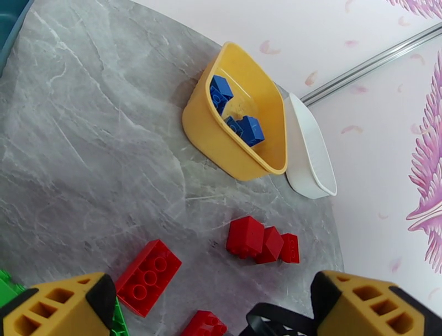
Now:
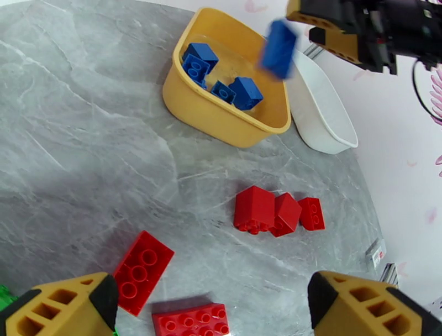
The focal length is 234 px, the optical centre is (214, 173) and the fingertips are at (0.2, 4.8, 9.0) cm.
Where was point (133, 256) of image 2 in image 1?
[147, 261]
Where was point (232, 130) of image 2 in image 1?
[238, 163]
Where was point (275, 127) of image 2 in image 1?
[275, 168]
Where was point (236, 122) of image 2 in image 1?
[244, 157]
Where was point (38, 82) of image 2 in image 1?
[70, 71]
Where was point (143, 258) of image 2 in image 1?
[155, 265]
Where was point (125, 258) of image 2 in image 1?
[140, 262]
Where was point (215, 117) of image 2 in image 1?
[227, 150]
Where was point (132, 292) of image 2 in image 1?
[142, 294]
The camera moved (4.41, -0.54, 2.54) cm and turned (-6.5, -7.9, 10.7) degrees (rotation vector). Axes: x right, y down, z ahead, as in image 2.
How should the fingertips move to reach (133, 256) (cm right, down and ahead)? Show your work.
In image 1: (147, 261)
Lens distortion: small
Without the rotation = (147, 261) rotated by (6.5, 7.9, -10.7) degrees = (196, 237)
Shift in x = 196 - 133 = 63 px
Pixels from centre = 196 - 214 = -18 px
Depth = (focal length · move right - pixels from centre · move ahead) / shift = (234 · 4.41 - (-18) · 2.54) / 63 = (1031.94 - (-45.72)) / 63 = 1077.66 / 63 = 17.1 cm
Right of the camera ≈ -6.5 cm
Down from the camera ≈ 6.7 cm
From the fingertips = (right, down, depth) - fingertips = (-6.5, 6.7, 17.1) - (0.2, 4.8, 9.0) = (-6.7, 1.9, 8.1) cm
Is that point where the fingertips would close? no
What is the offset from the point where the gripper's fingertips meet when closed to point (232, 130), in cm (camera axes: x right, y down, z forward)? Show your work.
In image 1: (238, 163)
Lens distortion: small
Without the rotation = (238, 163) rotated by (6.5, 7.9, -10.7) degrees = (267, 128)
Shift in x = 267 - 232 = 35 px
Pixels from centre = 267 - 214 = 53 px
Depth = (focal length · move right - pixels from centre · move ahead) / shift = (234 · 4.41 - 53 · 2.54) / 35 = (1031.94 - 134.62) / 35 = 897.32 / 35 = 25.6 cm
Right of the camera = (x - centre x) · depth / focal length = (232 - 214) · 25.6 / 234 = 2.0 cm
Down from the camera = (y - centre y) · depth / focal length = (130 - 173) · 25.6 / 234 = -4.7 cm
From the fingertips = (right, down, depth) - fingertips = (2.0, -4.7, 25.6) - (0.2, 4.8, 9.0) = (1.8, -9.5, 16.6) cm
Is that point where the fingertips would close? no
